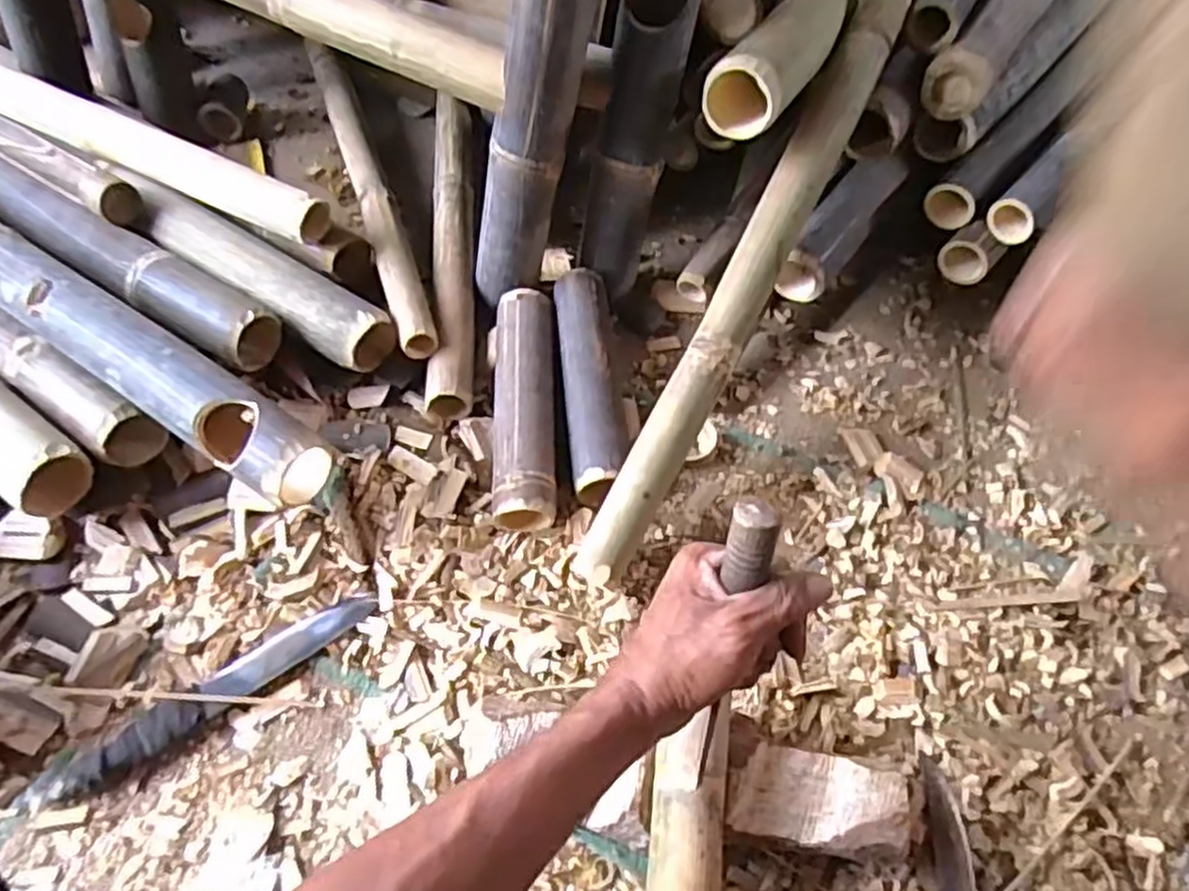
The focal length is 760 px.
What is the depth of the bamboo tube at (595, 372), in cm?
78.8
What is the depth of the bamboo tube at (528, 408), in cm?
76.9
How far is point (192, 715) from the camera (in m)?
0.608
